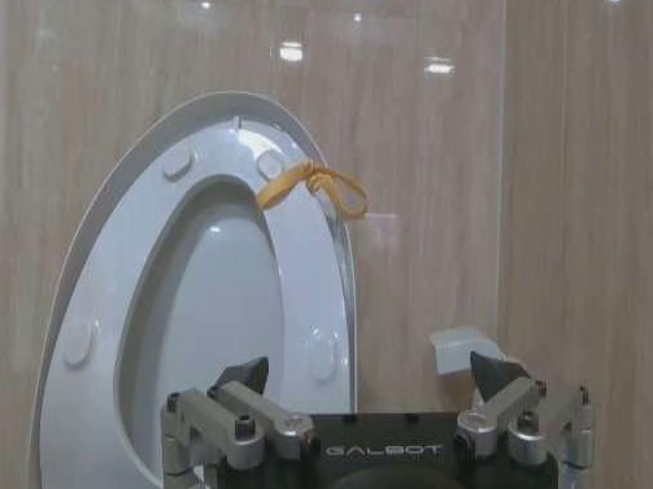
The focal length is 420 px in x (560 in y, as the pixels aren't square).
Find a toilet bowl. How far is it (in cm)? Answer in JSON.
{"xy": [188, 282], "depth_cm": 57.9}
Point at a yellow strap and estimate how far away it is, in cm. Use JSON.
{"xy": [318, 178], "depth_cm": 54.9}
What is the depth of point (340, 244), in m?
0.54
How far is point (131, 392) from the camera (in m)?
0.52
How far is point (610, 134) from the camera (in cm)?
40.5
